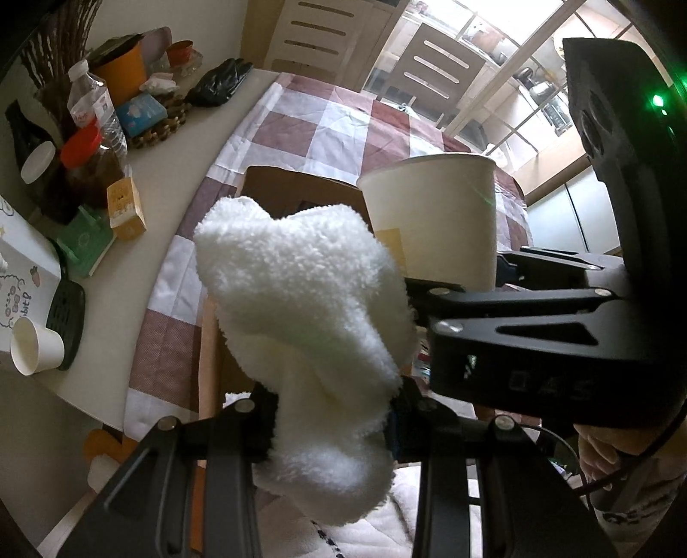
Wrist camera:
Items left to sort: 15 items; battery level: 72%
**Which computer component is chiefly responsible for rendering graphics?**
The graphics processing unit (GPU)

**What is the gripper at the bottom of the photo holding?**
A fluffy white cloth

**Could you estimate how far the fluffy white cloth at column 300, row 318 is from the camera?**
The camera is 7.1cm from the fluffy white cloth at column 300, row 318.

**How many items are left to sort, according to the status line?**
15 items

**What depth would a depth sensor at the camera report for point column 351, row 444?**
7.3cm or so.

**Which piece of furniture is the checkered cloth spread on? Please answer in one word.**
Table

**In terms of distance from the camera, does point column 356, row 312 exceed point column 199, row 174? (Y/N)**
N

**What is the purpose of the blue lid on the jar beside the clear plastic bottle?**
The lid is red, not blue.

